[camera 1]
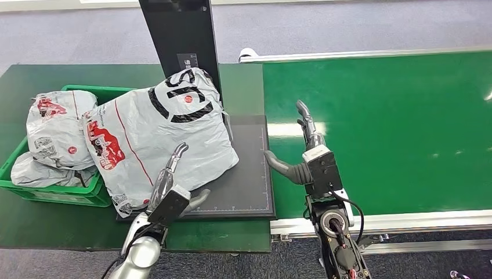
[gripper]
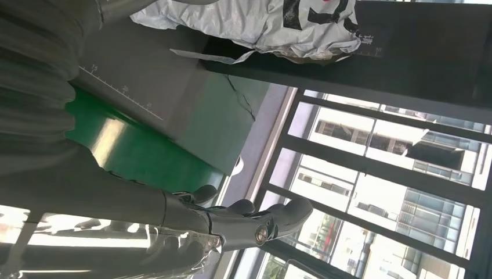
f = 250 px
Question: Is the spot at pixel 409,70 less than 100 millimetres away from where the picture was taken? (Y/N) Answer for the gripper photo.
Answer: N

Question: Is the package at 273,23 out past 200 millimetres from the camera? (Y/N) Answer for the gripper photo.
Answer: Y

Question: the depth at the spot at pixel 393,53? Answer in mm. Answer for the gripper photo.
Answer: 327 millimetres

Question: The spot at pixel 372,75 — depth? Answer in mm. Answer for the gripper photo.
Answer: 330 millimetres

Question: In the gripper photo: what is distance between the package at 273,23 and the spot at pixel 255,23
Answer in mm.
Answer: 22 millimetres

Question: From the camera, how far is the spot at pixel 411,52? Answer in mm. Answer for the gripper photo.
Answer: 320 millimetres

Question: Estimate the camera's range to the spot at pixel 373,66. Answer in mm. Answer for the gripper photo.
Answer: 333 millimetres

